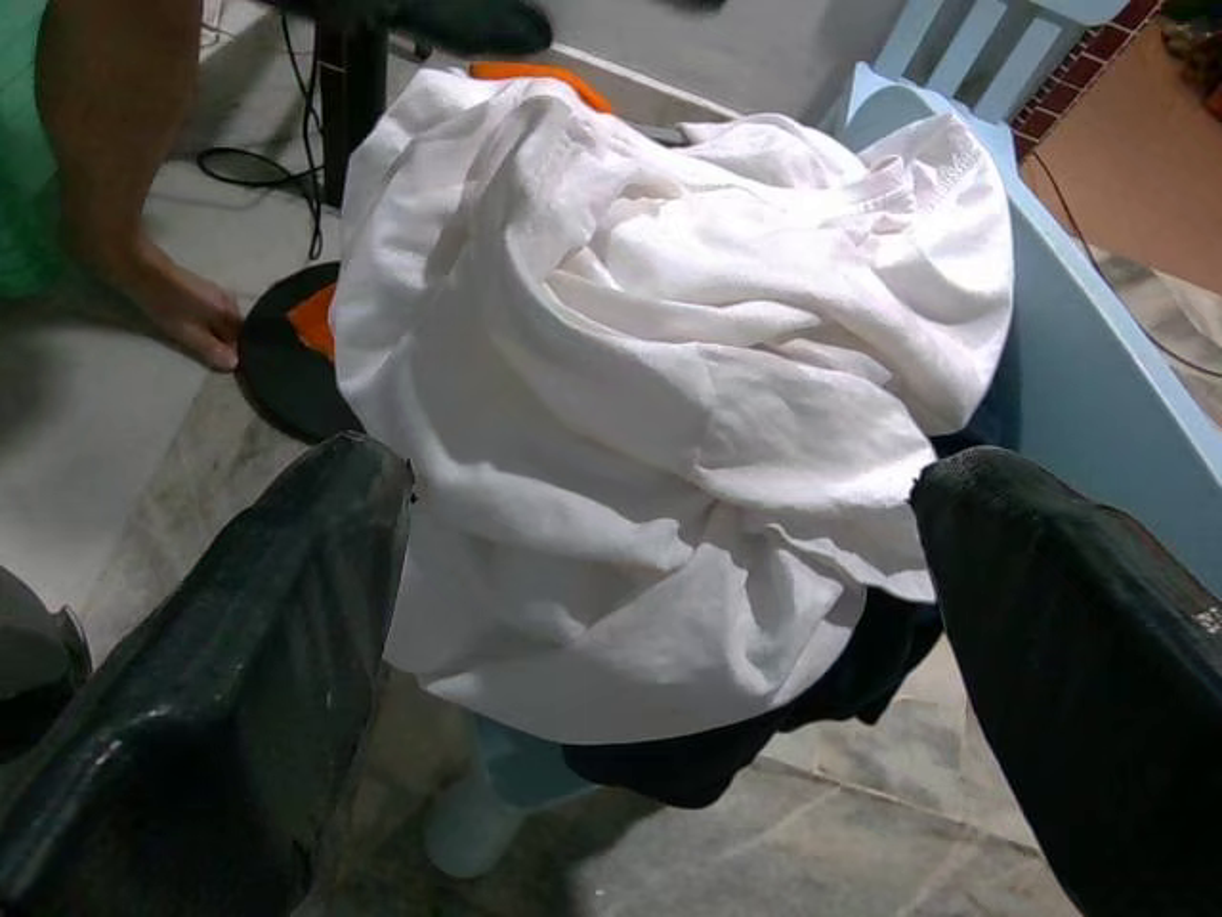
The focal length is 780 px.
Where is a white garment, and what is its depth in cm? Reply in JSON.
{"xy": [659, 373], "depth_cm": 25.0}
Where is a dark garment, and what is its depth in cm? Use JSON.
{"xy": [1083, 635], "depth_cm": 6.8}
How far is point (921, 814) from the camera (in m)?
0.93
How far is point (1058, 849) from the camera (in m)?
0.07
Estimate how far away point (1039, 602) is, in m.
0.07
